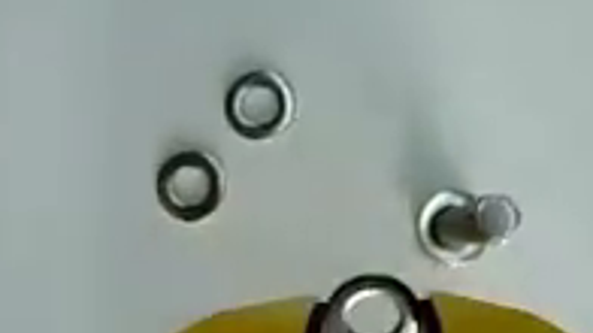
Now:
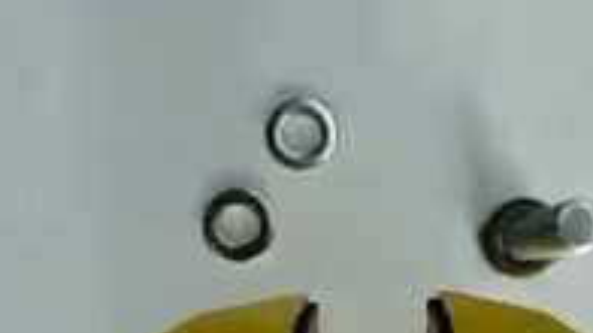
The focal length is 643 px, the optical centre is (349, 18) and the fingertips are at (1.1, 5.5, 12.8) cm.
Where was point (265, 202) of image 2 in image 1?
[218, 167]
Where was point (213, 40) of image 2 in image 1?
[186, 8]
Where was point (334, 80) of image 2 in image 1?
[296, 56]
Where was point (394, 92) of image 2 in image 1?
[353, 73]
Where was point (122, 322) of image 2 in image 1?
[75, 271]
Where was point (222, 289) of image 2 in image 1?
[174, 249]
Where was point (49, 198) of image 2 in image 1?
[18, 145]
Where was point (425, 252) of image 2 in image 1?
[365, 229]
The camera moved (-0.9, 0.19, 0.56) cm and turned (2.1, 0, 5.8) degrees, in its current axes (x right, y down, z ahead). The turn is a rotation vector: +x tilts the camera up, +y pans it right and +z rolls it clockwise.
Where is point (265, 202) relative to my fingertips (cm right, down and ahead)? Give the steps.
Same point in image 1: (218, 167)
Lens distortion: small
Corrected for the turn = (218, 167) rotated by (-2.1, 0, -5.8) degrees = (234, 205)
Disparity in x = 234 - 265 = -31 px
Pixels from centre = 234 - 349 = -115 px
Depth = (focal length · move right - pixels from centre · move ahead) / disparity = (643 · (-0.9) - (-115) · 0.56) / (-31) = (-578.7 - (-64.4)) / (-31) = -514.3 / (-31) = 16.6 cm
Right of the camera ≈ -2.2 cm
Down from the camera ≈ 4.9 cm
Offset = (right, down, depth) - fingertips = (-2.2, 4.9, 16.6) - (1.1, 5.5, 12.8) = (-3.3, -0.6, 3.8) cm
If I closed now, would that point be between the fingertips? no
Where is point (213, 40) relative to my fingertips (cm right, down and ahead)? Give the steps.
Same point in image 1: (186, 8)
Lens distortion: small
Corrected for the turn = (186, 8) rotated by (-2.1, 0, -5.8) degrees = (187, 48)
Disparity in x = 187 - 213 = -26 px
Pixels from centre = 187 - 349 = -162 px
Depth = (focal length · move right - pixels from centre · move ahead) / disparity = (643 · (-0.9) - (-162) · 0.56) / (-26) = (-578.7 - (-90.72)) / (-26) = -487.98 / (-26) = 18.8 cm
Right of the camera = (x - centre x) · depth / focal length = (213 - 349) · 18.8 / 643 = -4.0 cm
Down from the camera = (y - centre y) · depth / focal length = (40 - 18) · 18.8 / 643 = 0.6 cm
Offset = (right, down, depth) - fingertips = (-4.0, 0.6, 18.8) - (1.1, 5.5, 12.8) = (-5.1, -4.9, 6.0) cm
If I closed now, would that point be between the fingertips? no
